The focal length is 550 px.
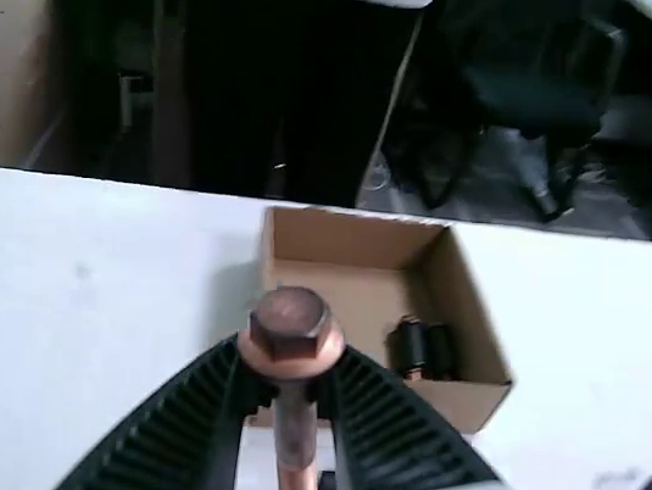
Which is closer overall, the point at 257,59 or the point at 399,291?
the point at 399,291

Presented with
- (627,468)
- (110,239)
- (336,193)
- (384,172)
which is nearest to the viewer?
(627,468)

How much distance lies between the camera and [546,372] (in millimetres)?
417

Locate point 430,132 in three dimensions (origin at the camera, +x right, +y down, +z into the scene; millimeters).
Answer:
(387, -416, 2044)

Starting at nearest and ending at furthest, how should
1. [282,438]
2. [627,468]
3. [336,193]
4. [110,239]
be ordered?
[282,438] < [627,468] < [110,239] < [336,193]

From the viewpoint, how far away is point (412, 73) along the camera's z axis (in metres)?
1.90

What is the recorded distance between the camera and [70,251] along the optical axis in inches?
16.08

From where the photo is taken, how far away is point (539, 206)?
1.88m

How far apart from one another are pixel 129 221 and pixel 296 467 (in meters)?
0.34

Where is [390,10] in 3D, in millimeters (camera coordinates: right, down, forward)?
(93, -337, 799)

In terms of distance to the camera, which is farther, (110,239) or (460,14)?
(460,14)

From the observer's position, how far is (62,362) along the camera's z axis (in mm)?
336

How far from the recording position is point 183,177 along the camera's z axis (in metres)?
1.24

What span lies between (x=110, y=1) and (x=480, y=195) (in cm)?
130.7

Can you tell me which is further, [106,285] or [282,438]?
[106,285]

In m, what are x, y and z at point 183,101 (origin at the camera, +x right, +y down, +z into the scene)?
(-0.291, -0.292, 1.121)

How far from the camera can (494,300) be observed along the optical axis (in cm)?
46.7

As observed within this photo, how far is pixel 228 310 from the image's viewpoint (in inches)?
15.63

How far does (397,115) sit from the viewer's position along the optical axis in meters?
1.99

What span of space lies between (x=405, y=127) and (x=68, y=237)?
5.670 ft

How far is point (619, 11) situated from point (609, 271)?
1737 mm

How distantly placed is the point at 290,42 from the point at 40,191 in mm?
496

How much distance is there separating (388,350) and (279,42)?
0.58m
